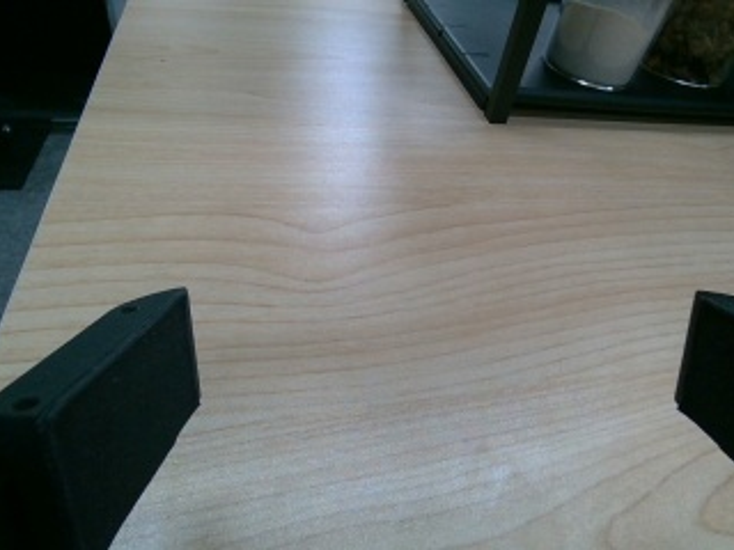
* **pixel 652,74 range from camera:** 32.2cm
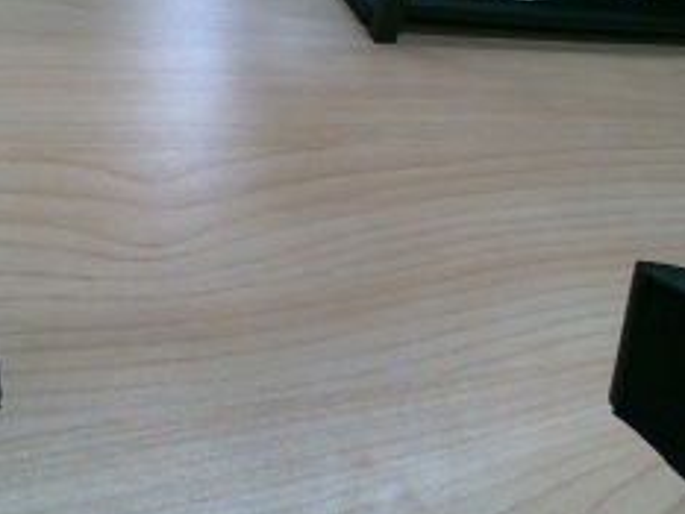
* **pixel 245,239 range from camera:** 17.0cm
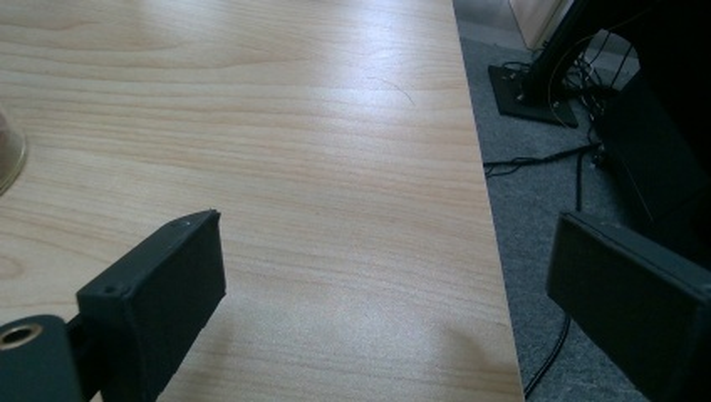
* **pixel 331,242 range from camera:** 12.6cm
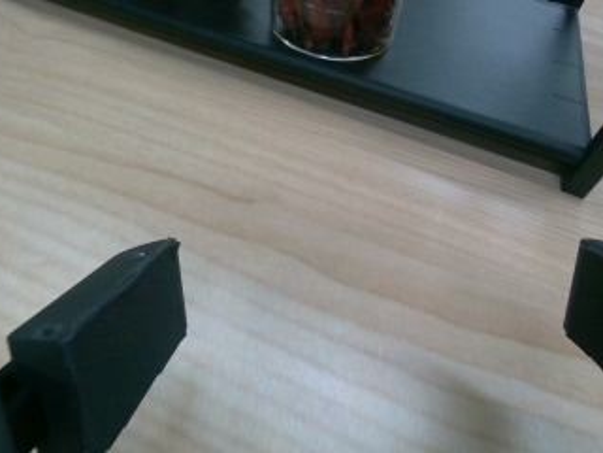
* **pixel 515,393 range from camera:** 11.0cm
